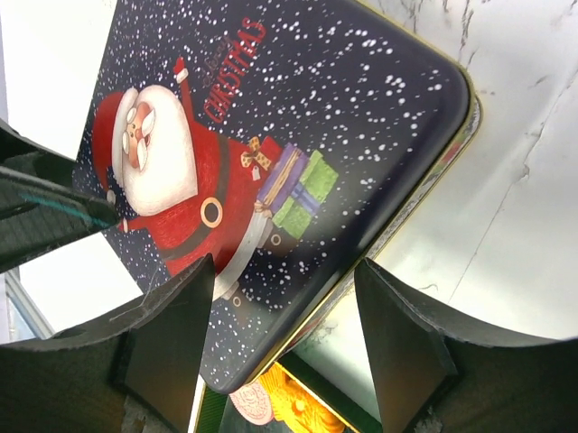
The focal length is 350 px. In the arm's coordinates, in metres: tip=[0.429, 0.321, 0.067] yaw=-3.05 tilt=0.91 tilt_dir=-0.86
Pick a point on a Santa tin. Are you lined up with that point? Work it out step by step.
Santa tin: at (264, 134)
Going straight down, the gripper lands at: (282, 266)
Offset right in the picture ≈ 0.002 m
Offset up in the picture ≈ 0.054 m
Picture right, in the arm's axes = (cos(yaw), sin(yaw)) = (cos(-3.05), sin(-3.05)) = (-0.996, -0.091)
Picture up, in the arm's axes = (-sin(yaw), cos(yaw)) = (0.091, -0.996)
Move = offset right · picture right + offset up · picture up = 0.002 · (-0.996, -0.091) + 0.054 · (0.091, -0.996) = (0.003, -0.054) m
Target = tip + move = (0.429, 0.321) + (0.003, -0.054) = (0.432, 0.267) m
Distance to move = √(0.003² + (-0.054)²) = 0.054 m
Lined up (within 0.02 m)? 0.054 ≥ 0.02, so no
